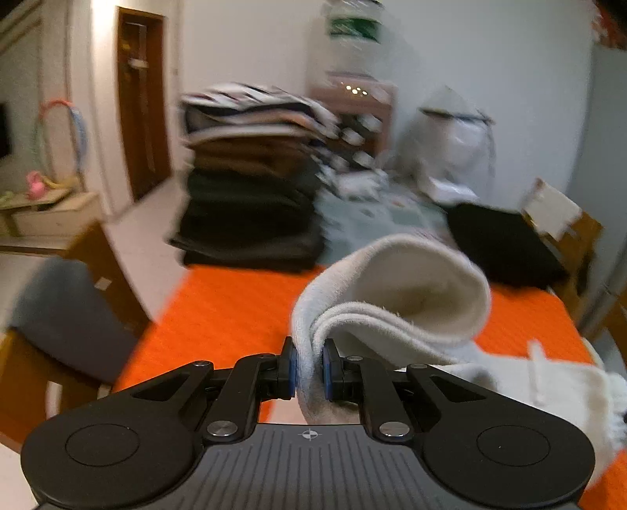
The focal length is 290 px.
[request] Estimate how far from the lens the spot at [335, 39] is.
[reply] 72.4 centimetres.
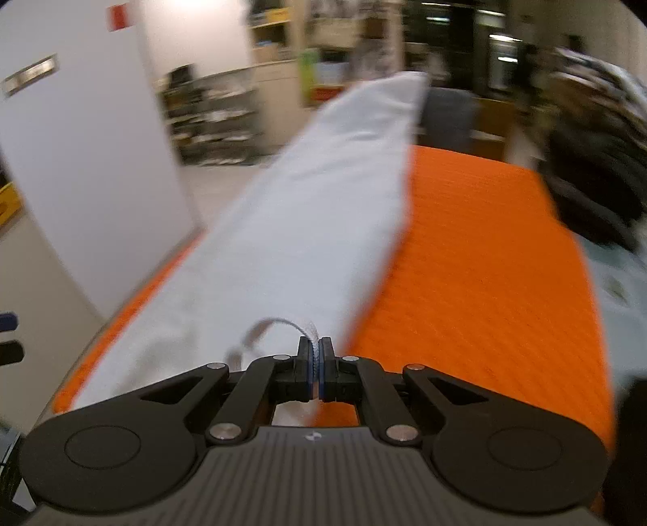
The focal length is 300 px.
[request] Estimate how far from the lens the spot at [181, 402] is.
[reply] 6.5 centimetres.
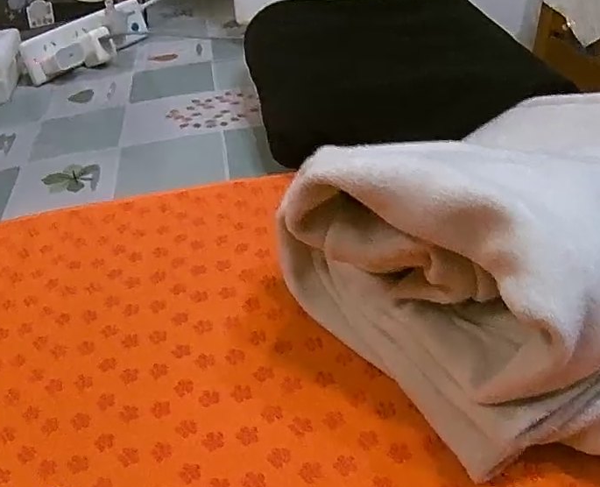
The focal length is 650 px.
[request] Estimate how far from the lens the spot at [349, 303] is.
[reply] 38.0 centimetres.
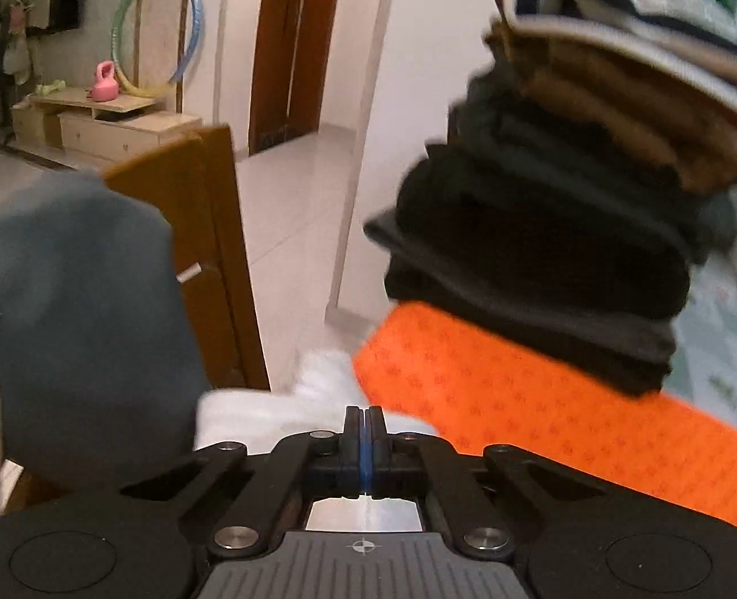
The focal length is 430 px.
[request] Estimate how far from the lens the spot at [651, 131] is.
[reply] 22.6 centimetres.
